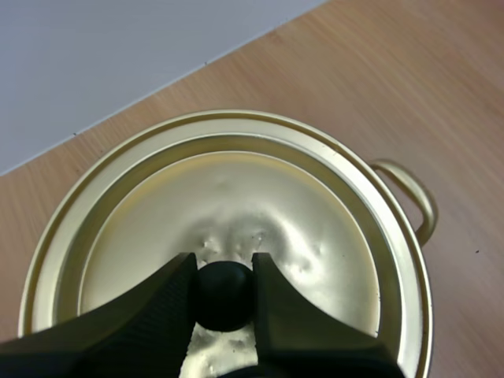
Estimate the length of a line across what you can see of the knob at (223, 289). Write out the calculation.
Actual size: about 2.5 cm
Opposite edges: (223, 261), (223, 331)
Size in the image = 331 - 261 = 70 px
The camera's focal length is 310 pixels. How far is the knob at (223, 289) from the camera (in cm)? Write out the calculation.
Distance from the camera = focal length * actual size / size in the image = 310 * 2.5 / 70 = 11.1 cm
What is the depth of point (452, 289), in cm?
21.8
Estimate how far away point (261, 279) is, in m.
0.094
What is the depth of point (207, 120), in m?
0.155
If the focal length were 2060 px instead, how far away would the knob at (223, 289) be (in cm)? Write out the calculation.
Distance from the camera = focal length * actual size / size in the image = 2060 * 2.5 / 70 = 73.6 cm
